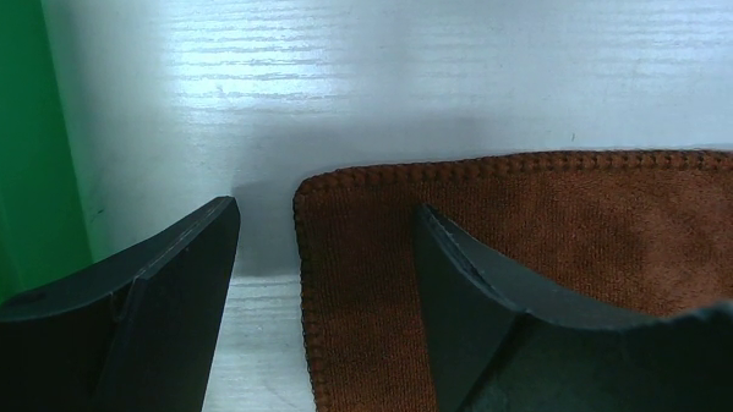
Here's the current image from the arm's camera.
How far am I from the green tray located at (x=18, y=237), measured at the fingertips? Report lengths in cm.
8.0 centimetres.

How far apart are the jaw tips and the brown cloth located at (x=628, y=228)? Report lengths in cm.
9.6 centimetres.

